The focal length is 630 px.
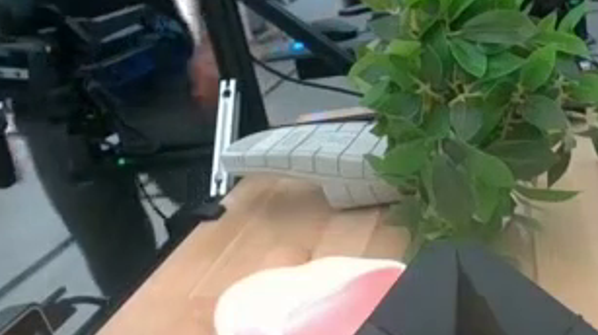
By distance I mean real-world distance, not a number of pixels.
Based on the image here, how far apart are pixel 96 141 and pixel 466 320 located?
0.899 m

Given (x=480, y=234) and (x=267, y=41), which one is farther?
(x=267, y=41)

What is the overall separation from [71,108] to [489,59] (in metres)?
0.678

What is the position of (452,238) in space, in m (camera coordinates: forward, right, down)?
(0.444, 0.111, 0.051)

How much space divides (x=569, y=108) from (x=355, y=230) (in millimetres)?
236

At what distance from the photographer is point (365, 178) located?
58.1 centimetres

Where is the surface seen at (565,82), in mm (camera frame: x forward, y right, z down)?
(372, 166, -53)

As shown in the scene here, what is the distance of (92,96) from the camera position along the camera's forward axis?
0.906 meters

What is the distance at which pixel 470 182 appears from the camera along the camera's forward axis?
379 millimetres

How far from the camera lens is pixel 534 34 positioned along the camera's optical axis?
1.231 feet

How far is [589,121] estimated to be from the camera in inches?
16.83

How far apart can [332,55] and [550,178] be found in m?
0.432

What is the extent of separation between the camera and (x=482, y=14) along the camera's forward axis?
373mm

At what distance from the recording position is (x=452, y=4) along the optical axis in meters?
0.385

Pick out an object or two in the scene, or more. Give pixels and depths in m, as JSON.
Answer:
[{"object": "pink slide", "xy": [308, 320], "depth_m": 0.363}]

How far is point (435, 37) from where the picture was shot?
38.7cm

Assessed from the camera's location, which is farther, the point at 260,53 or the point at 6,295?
the point at 6,295

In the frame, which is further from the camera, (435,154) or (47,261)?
(47,261)
